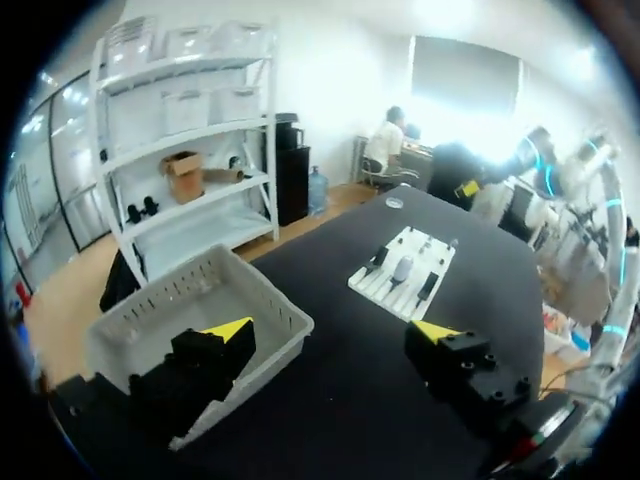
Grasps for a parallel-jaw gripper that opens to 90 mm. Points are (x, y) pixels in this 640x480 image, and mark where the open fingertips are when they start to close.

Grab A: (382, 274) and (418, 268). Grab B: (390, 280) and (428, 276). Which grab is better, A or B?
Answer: A

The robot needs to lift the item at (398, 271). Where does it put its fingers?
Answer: [[390, 268], [409, 279]]

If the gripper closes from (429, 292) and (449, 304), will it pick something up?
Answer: No

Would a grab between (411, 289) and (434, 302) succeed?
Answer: Yes

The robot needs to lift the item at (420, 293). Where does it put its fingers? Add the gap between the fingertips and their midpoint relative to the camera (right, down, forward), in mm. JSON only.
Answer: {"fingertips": [[414, 290], [432, 300]], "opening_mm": 41, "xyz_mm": [181, 98, 368]}

